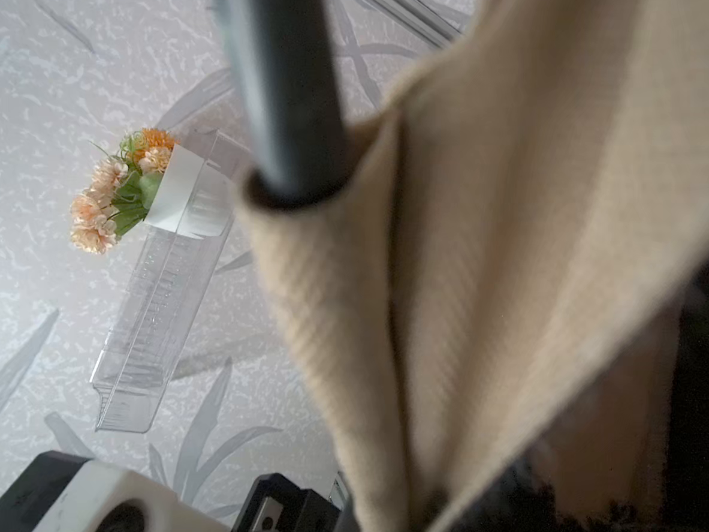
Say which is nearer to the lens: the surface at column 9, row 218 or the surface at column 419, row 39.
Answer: surface at column 9, row 218
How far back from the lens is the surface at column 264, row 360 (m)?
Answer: 0.666
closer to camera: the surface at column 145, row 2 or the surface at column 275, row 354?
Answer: surface at column 145, row 2
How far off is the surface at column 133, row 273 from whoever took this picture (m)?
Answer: 0.584
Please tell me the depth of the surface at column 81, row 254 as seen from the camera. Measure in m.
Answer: 0.566
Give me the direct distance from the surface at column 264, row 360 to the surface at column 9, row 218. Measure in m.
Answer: 0.365
